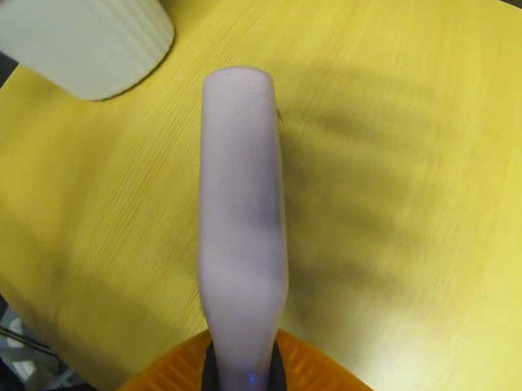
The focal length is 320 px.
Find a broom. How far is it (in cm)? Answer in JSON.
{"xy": [242, 224], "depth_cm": 9.9}
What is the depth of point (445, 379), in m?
0.135
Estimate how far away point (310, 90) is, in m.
0.203
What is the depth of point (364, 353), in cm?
15.5
